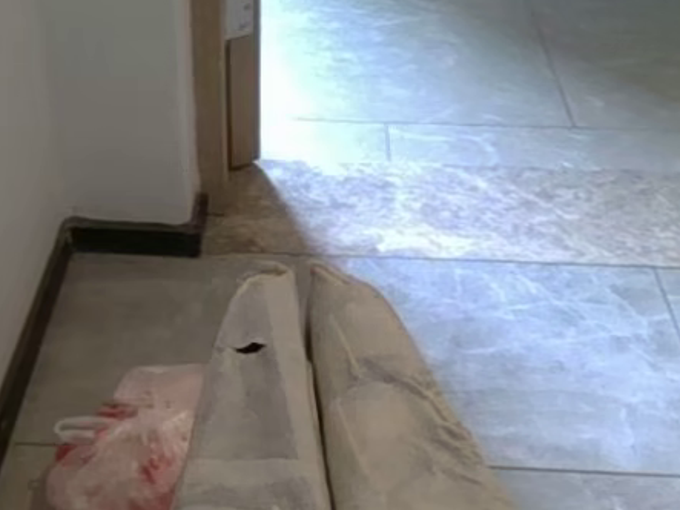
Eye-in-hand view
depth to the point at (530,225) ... 144 cm
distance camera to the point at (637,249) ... 141 cm
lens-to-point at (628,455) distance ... 109 cm
